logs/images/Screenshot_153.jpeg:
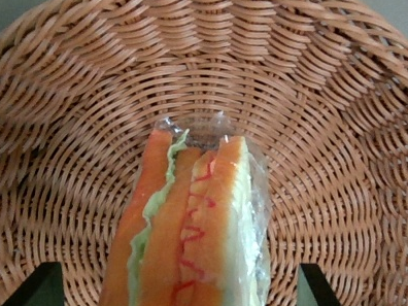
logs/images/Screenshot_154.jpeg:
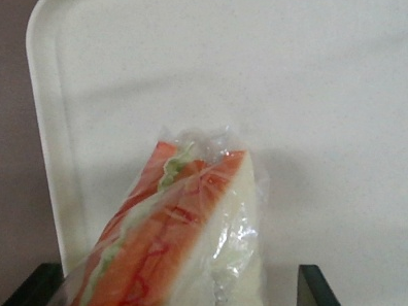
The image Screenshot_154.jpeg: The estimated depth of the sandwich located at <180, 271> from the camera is 13.9 cm.
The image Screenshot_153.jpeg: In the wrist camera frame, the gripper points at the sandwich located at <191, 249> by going up.
